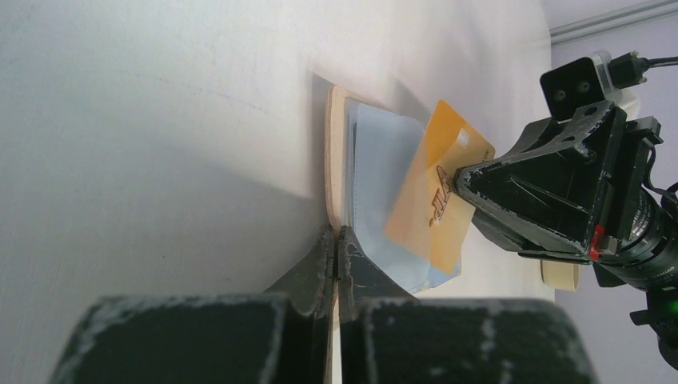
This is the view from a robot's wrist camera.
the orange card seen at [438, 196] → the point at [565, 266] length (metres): 0.440
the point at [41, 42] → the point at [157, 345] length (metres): 0.087
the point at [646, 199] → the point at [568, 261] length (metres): 0.071
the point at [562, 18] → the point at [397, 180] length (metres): 0.772
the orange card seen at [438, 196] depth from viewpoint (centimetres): 19.3
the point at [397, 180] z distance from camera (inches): 7.0
